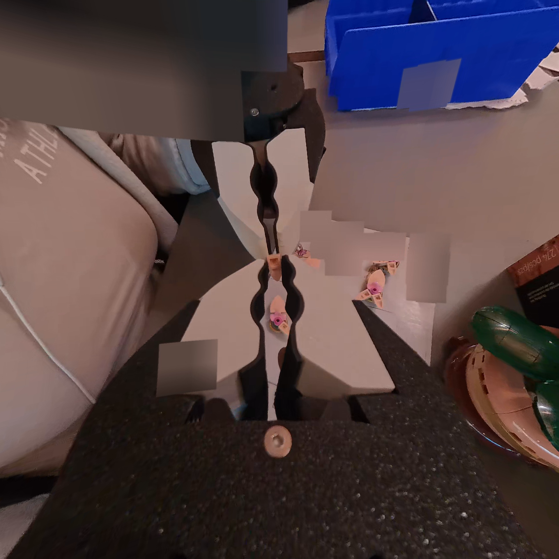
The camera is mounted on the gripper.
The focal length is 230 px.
> Tell me the distance from the viewpoint to the surface at (145,306). Roughly is fine.
27 cm
> how far apart the surface at (193,265) and the surface at (460,349)
Roughly is fine.
28 cm
> Depth estimate for the surface at (193,265), please. Roughly is fine.
28 cm
